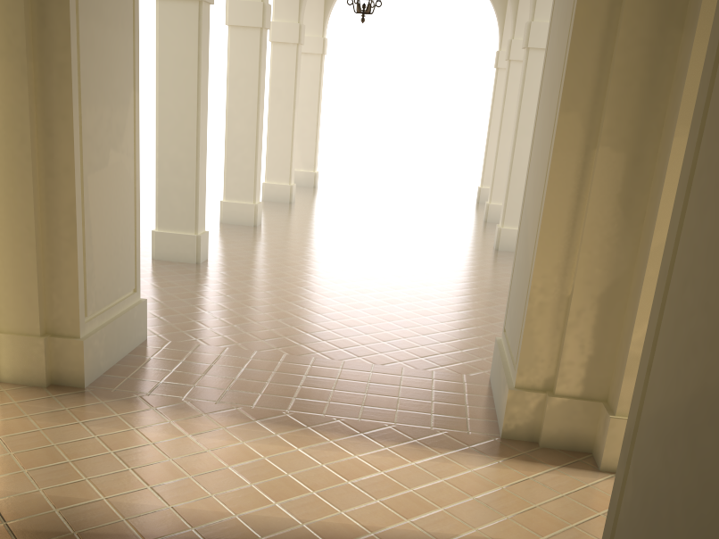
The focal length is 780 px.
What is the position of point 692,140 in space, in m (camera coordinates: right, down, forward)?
(1.10, -0.42, 2.69)

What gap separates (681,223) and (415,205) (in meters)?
18.0

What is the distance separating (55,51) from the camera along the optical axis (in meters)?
6.02

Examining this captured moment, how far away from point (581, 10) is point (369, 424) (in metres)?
3.38

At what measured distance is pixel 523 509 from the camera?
5.08 m

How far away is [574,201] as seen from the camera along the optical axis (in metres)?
5.86

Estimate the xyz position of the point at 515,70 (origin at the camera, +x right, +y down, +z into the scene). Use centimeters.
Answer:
(344, -436, 1809)

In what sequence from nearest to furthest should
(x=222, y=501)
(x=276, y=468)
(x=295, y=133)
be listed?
(x=222, y=501), (x=276, y=468), (x=295, y=133)

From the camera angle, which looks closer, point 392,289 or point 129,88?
point 129,88

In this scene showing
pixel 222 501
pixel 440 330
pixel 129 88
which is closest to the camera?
pixel 222 501

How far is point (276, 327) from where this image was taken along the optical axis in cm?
876

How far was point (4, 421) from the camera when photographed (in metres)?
5.71

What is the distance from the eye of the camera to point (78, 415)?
234 inches

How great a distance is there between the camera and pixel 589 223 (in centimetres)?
578

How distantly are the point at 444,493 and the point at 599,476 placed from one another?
1.29m

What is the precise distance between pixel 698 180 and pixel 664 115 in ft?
10.8

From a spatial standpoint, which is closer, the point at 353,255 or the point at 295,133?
the point at 353,255

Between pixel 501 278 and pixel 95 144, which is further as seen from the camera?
pixel 501 278

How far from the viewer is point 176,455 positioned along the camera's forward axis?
17.7 feet

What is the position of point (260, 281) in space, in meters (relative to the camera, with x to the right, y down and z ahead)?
(-1.37, 0.17, 10.87)

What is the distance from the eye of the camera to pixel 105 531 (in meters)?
4.37

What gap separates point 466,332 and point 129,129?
4372 mm

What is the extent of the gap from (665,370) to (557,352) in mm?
3543
